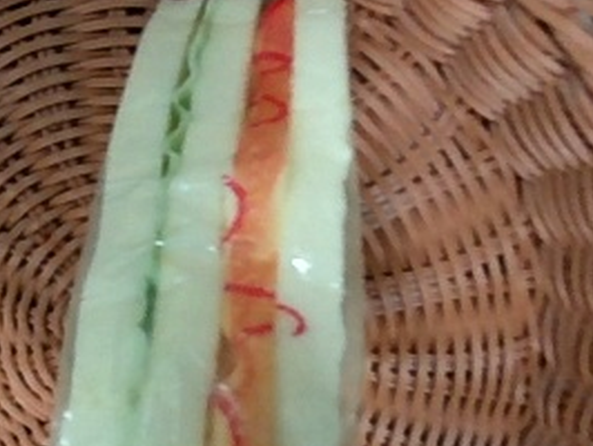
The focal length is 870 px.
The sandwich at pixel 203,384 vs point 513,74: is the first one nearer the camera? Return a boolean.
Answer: True
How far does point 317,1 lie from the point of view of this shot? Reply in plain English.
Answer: It's roughly 0.192 m from the lens.
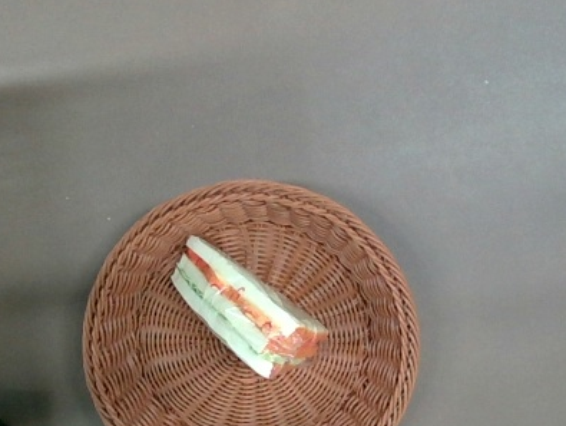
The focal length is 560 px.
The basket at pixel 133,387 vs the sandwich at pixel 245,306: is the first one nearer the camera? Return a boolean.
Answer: False
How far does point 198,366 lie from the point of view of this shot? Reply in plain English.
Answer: It's roughly 0.513 m from the lens.
